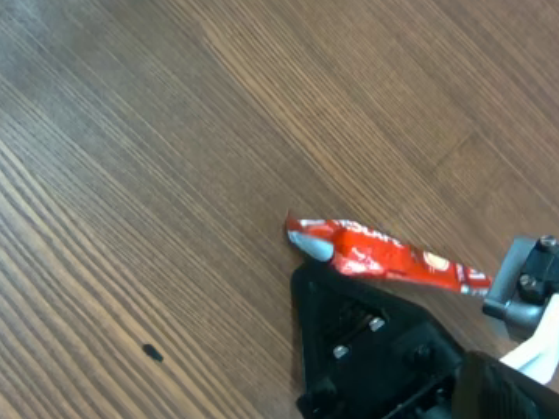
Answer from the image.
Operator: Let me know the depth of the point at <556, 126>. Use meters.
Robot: 0.368 m
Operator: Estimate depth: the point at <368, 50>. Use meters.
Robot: 0.324 m
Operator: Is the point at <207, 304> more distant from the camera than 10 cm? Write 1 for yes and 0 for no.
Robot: 1
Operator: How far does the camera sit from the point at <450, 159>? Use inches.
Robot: 13.3 in
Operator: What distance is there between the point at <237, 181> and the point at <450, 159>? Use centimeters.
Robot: 14.1 cm
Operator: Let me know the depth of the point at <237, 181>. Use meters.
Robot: 0.288 m
